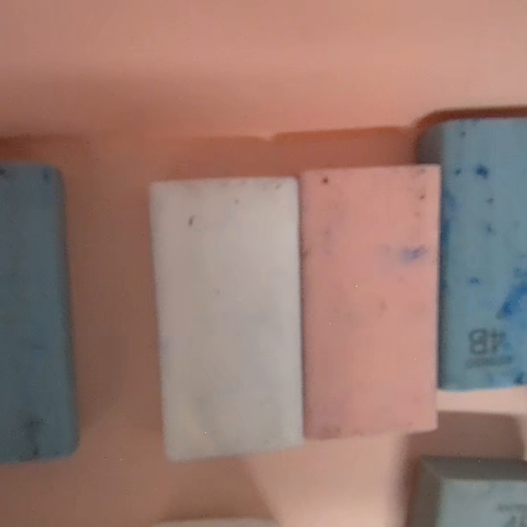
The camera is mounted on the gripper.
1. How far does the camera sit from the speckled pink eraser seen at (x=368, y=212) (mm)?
82 millimeters.
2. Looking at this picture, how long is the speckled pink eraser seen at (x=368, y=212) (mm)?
44 millimeters.
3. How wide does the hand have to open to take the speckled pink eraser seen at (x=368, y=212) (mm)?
24 millimeters.
